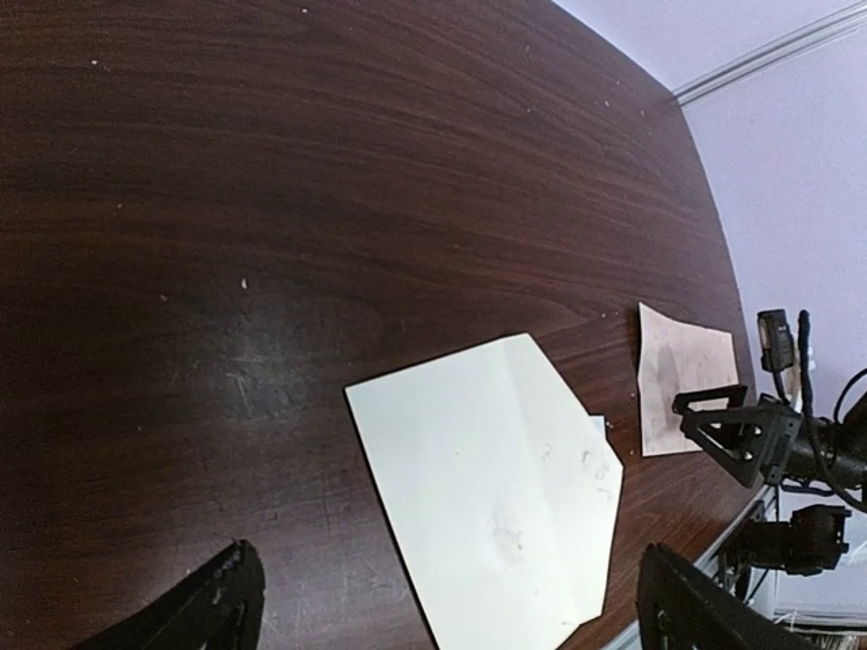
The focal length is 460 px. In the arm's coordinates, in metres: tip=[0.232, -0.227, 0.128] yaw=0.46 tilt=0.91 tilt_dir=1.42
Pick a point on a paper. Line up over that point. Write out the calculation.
Paper: at (497, 474)
Spot straight below the gripper: (287, 514)
Gap right in the picture: about 0.125 m
Gap up in the picture: about 0.020 m
Picture right, in the arm's axes = (cos(yaw), sin(yaw)) = (cos(0.46), sin(0.46)) = (0.896, 0.444)
Picture up, in the arm's axes = (-sin(yaw), cos(yaw)) = (-0.444, 0.896)
Move = gap right * picture right + gap up * picture up = 0.125 * (0.896, 0.444) + 0.020 * (-0.444, 0.896) = (0.103, 0.073) m
Target = tip + move = (0.232, -0.227) + (0.103, 0.073) = (0.335, -0.154) m
Length of the move = sqrt(0.103^2 + 0.073^2) = 0.126 m
Lined up before moving (within 0.02 m)? 0.126 >= 0.02, so no
